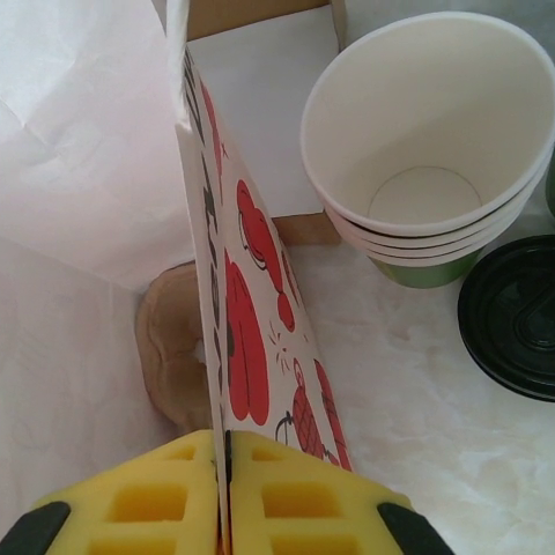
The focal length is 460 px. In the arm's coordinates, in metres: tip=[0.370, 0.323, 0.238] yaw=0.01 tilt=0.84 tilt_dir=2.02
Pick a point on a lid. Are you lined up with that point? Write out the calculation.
Lid: pixel (525, 306)
Going straight down, the gripper lands at: (374, 428)
Offset right in the picture ~ 0.091 m
Offset up in the picture ~ 0.065 m
Picture right, in the arm's axes = (cos(yaw), sin(yaw)) = (cos(0.01), sin(0.01)) = (1.000, 0.010)
Picture up, in the arm's axes = (-sin(yaw), cos(yaw)) = (-0.010, 1.000)
Move = offset right * picture right + offset up * picture up = 0.091 * (1.000, 0.010) + 0.065 * (-0.010, 1.000) = (0.090, 0.066) m
Goal = tip + move = (0.370, 0.323) + (0.090, 0.066) = (0.460, 0.389) m
Distance to move = sqrt(0.090**2 + 0.066**2) = 0.112 m
Lined up (within 0.02 m)? 0.112 >= 0.02, so no
